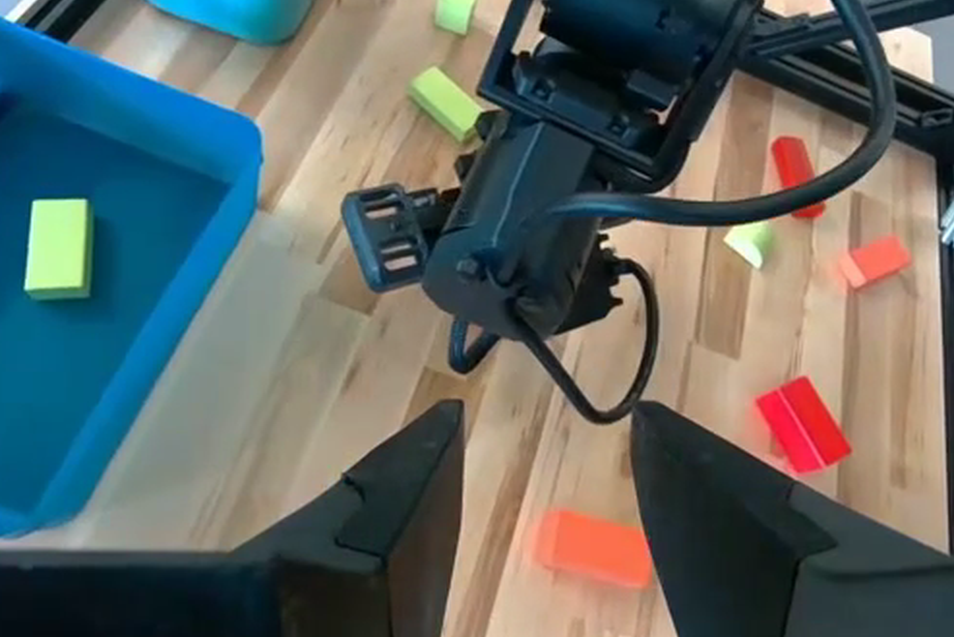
**Rejecting the object shown higher in the frame, which of the yellow-green bar block at pixel 455,10 or the red bar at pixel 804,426 would be chosen?
a. the yellow-green bar block
b. the red bar**
b

**If you removed whichever of the red bar or the yellow-green bar block at pixel 455,10 is further right in the image, which would remain?
a. the red bar
b. the yellow-green bar block**
b

**If arms enter from the left and right edges of the photo and the nearer arm always does the grasp, should the left arm take the red bar?
a. no
b. yes**
a

**With a gradient filter shading the upper part of the frame, which of the red bar or the yellow-green bar block at pixel 455,10 receives heavier shading?
a. the yellow-green bar block
b. the red bar**
a

